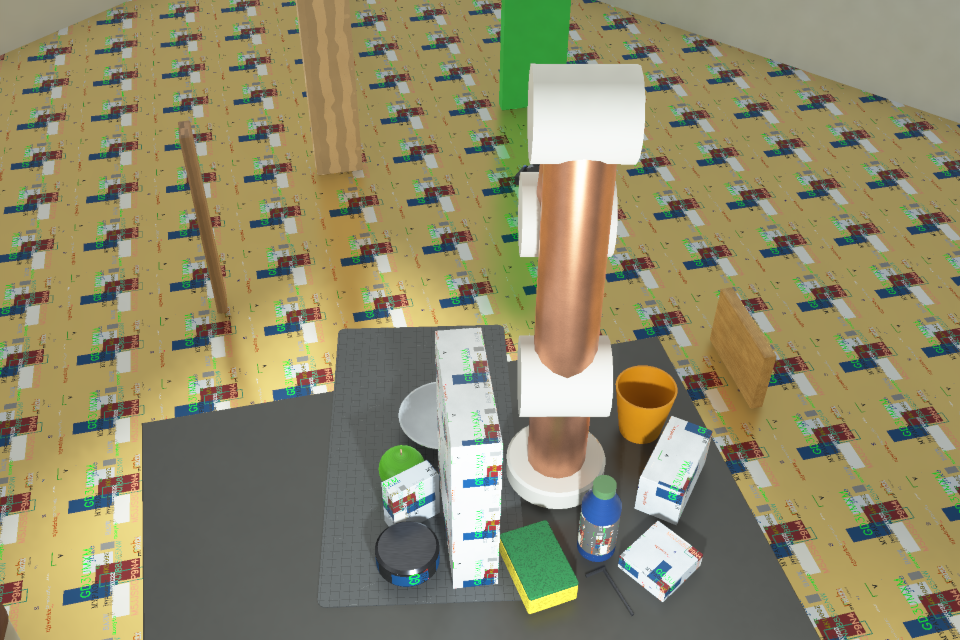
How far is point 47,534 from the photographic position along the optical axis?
8.349 ft

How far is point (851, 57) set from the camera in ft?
13.504

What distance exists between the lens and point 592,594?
4.423 ft

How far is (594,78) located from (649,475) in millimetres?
576

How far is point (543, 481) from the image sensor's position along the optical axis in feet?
4.718

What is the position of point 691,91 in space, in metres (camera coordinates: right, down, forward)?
(0.850, -0.918, 4.142)

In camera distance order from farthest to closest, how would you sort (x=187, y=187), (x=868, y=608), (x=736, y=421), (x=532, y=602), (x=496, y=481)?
(x=187, y=187), (x=736, y=421), (x=868, y=608), (x=532, y=602), (x=496, y=481)

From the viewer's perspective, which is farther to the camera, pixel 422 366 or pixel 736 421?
pixel 736 421

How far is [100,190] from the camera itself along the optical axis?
11.838 feet

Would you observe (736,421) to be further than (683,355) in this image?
No

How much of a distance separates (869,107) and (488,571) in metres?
3.337

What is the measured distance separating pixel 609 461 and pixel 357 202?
223.3 centimetres

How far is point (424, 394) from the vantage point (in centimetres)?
158.0

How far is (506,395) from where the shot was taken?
1.606 meters

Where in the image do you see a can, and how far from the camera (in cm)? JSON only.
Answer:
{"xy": [407, 553], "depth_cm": 134.8}

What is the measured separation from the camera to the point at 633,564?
1350 mm

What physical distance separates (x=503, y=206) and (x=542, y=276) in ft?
7.694

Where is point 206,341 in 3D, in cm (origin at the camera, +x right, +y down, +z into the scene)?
(-81.0, 6.4, 305.4)
